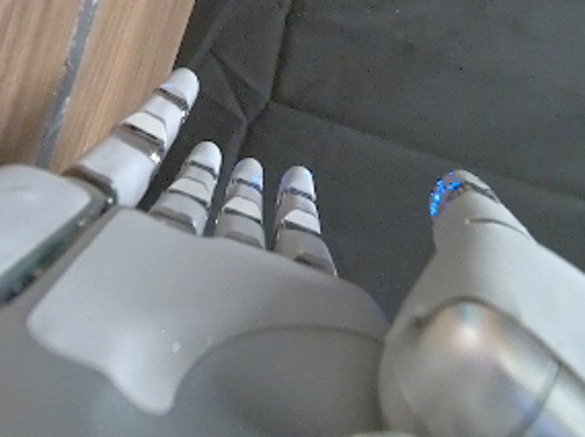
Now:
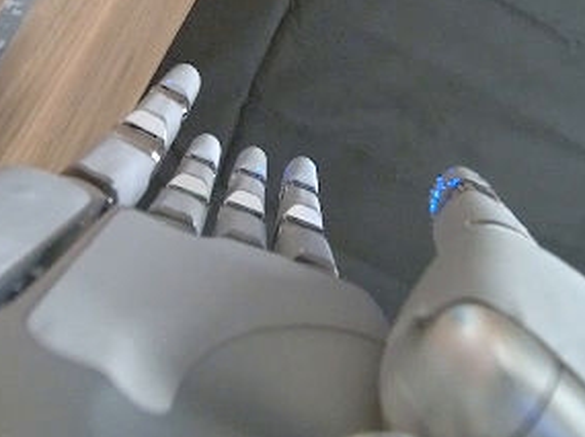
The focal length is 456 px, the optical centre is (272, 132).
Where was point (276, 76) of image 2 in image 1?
out of view
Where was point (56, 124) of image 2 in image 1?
[131, 67]
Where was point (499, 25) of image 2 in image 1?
out of view
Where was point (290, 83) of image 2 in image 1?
out of view
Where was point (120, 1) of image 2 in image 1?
out of view
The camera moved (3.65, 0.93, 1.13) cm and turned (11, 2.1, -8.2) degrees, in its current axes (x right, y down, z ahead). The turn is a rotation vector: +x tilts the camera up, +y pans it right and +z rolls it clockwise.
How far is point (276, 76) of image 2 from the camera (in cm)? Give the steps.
In image 1: out of view, so can't triangulate
Depth by eye ≈ 46.6 cm
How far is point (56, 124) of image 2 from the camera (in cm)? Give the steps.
In image 1: (131, 67)
Lens distortion: small
With the camera's turn undone = (131, 67) rotated by (-11, -2.1, 8.2) degrees = (119, 134)
Shift in x = 119 - 56 = 63 px
Pixels from centre = 119 - 272 = -153 px
Depth = (focal length × move right - pixels from centre × move ahead) / shift = (456 × 3.65 - (-153) × 1.13) / 63 = (1664.4 - (-172.89)) / 63 = 1837.29 / 63 = 29.2 cm
